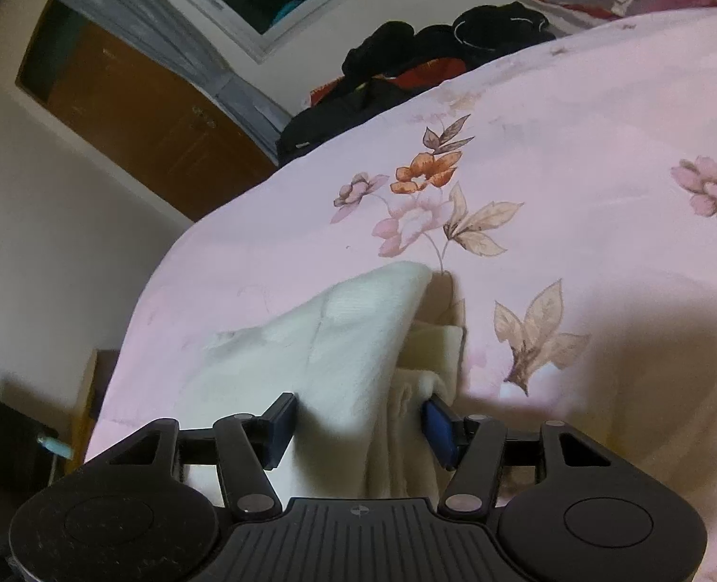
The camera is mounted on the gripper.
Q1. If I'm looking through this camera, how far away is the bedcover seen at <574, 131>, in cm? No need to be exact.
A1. 19 cm

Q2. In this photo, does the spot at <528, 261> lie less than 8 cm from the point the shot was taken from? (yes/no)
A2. no

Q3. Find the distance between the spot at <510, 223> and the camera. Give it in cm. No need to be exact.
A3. 19 cm

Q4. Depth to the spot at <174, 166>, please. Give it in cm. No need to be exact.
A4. 199 cm

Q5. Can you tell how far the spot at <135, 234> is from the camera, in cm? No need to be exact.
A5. 208 cm

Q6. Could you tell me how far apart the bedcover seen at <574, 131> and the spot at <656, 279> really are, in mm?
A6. 125 mm

